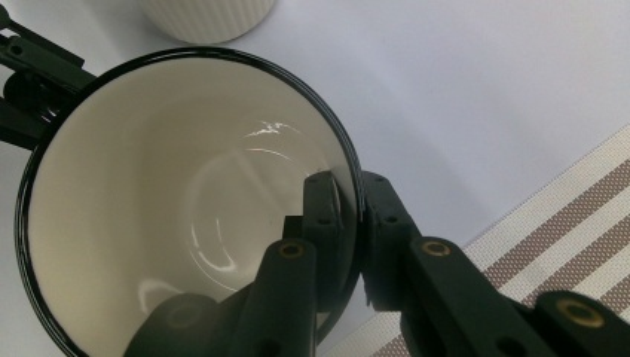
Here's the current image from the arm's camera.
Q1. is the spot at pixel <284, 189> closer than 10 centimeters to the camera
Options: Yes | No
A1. No

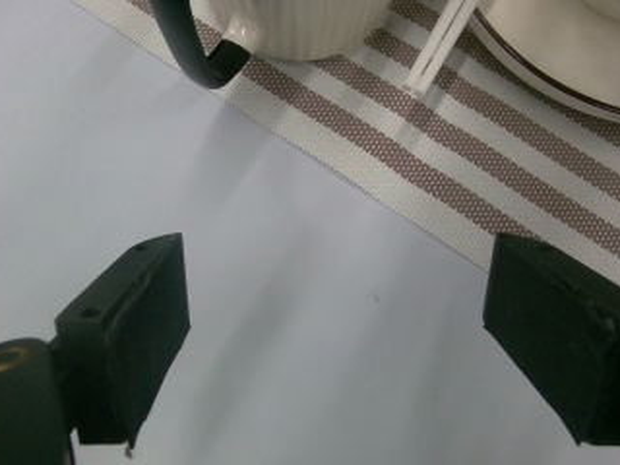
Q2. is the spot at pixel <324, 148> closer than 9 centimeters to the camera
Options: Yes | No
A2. No

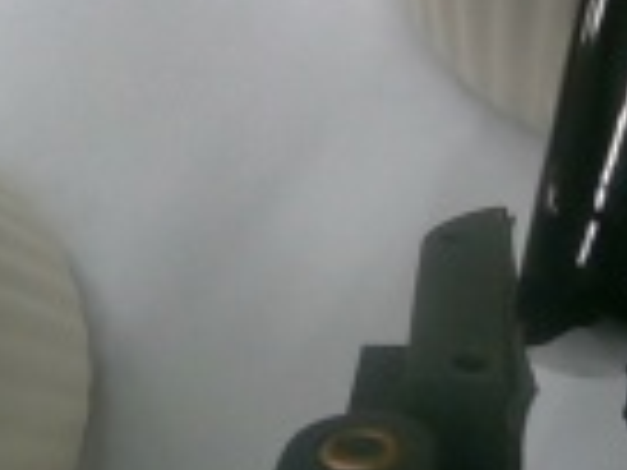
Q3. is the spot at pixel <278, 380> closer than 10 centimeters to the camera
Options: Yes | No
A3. No

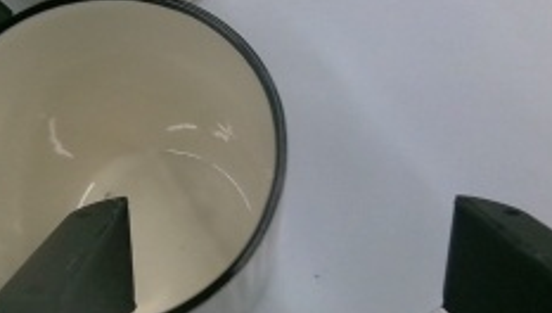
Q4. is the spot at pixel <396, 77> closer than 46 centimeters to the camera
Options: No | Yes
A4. Yes

